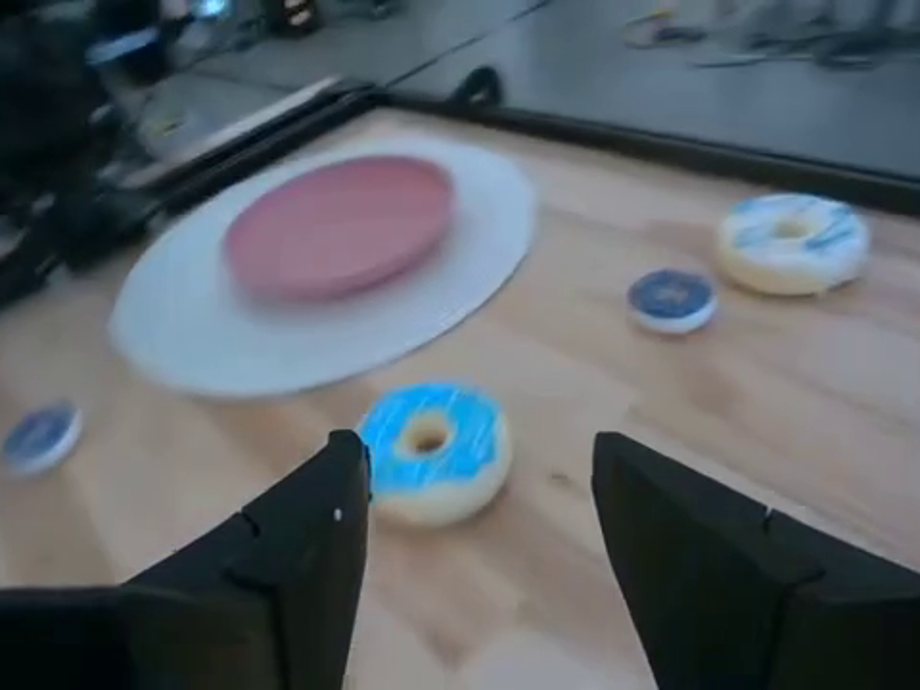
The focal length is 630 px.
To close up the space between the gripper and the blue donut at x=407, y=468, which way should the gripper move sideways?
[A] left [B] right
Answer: A
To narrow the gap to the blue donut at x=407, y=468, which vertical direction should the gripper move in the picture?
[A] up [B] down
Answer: B
